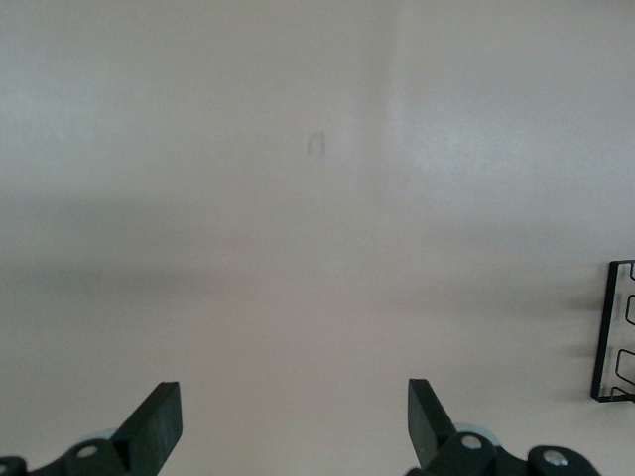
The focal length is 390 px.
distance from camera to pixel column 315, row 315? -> 52.1 centimeters
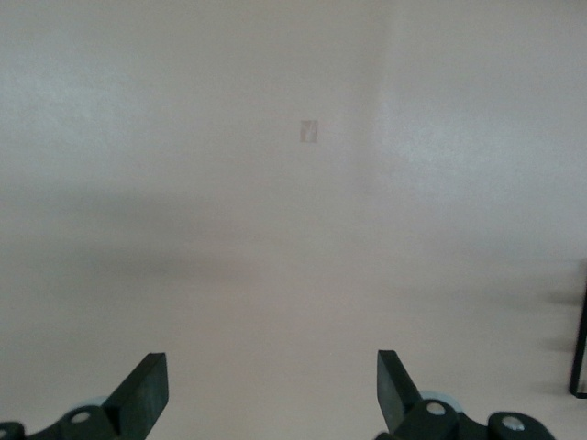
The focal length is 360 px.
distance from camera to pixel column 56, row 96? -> 46.3 centimeters
